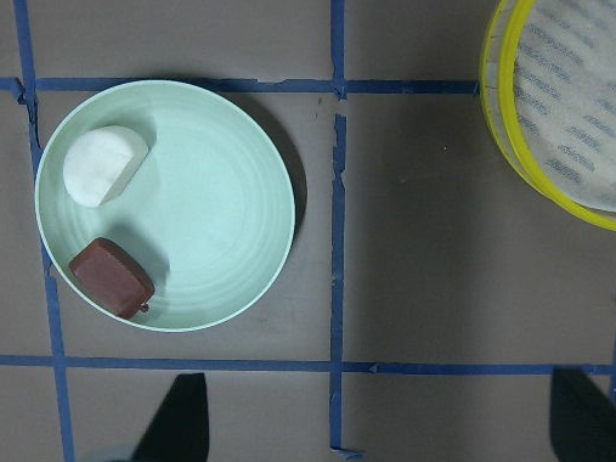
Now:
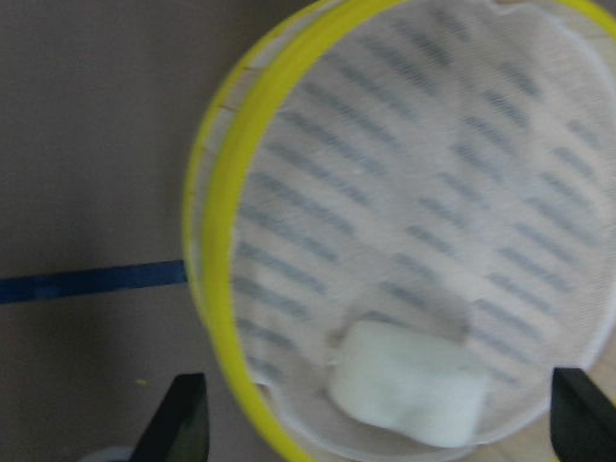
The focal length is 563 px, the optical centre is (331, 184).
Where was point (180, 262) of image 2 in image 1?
[476, 81]
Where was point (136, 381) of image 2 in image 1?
[445, 147]
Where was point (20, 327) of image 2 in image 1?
[393, 107]
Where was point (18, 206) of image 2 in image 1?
[401, 42]
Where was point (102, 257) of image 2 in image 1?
[437, 74]
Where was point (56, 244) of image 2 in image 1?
[415, 64]
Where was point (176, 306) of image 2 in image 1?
[471, 107]
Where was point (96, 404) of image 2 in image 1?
[424, 156]
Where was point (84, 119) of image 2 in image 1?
out of view
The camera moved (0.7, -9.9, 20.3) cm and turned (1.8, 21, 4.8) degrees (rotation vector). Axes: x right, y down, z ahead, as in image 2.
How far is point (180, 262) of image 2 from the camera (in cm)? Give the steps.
In image 1: (476, 81)
Lens distortion: small
Corrected for the turn = (476, 81) rotated by (-1.8, -21, -4.8) degrees = (258, 99)
Parallax in y = 99 − 262 = -163 px
Pixels from centre = 99 − 184 = -85 px
Depth = (focal length × move down − pixels from centre × move ahead) / parallax = (563 × (-9.9) − (-85) × 20.3) / (-163) = (-5573.7 − (-1725.5)) / (-163) = -3848.2 / (-163) = 23.6 cm
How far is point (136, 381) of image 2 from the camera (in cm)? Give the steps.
In image 1: (445, 147)
Lens distortion: small
Corrected for the turn = (445, 147) rotated by (-1.8, -21, -4.8) degrees = (234, 164)
Parallax in y = 164 − 381 = -217 px
Pixels from centre = 164 − 184 = -20 px
Depth = (focal length × move down − pixels from centre × move ahead) / parallax = (563 × (-9.9) − (-20) × 20.3) / (-217) = (-5573.7 − (-406)) / (-217) = -5167.7 / (-217) = 23.8 cm
